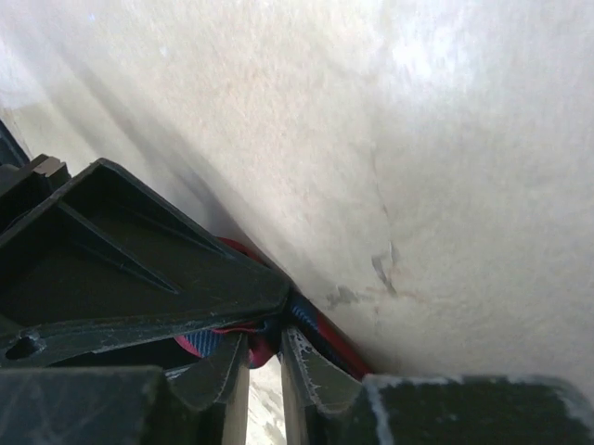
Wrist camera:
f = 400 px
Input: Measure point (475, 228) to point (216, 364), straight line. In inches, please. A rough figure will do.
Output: I get 3 in.
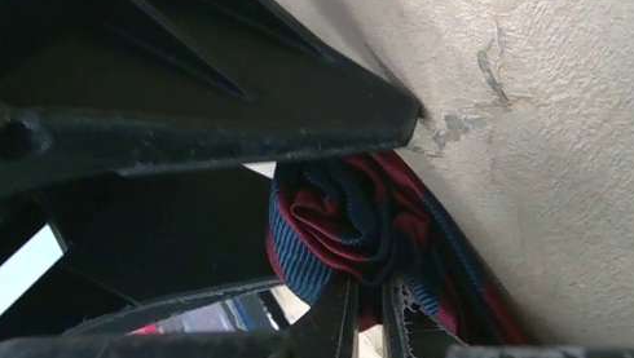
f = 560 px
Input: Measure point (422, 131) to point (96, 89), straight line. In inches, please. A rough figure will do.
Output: I get 3 in.
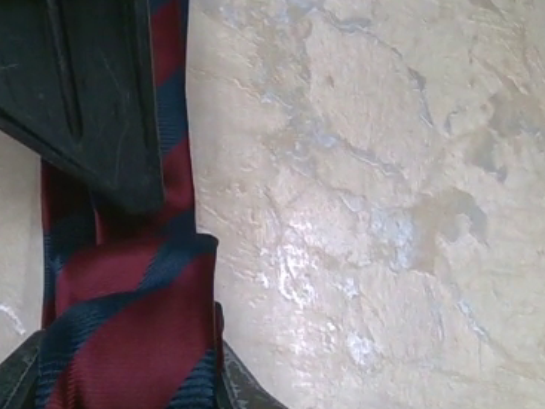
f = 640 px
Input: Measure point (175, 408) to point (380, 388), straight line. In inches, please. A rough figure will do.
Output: I get 5 in.
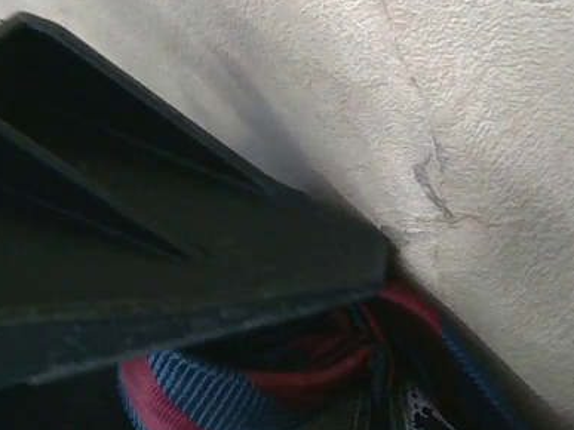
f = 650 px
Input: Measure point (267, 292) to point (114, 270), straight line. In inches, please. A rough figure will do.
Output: I get 1 in.
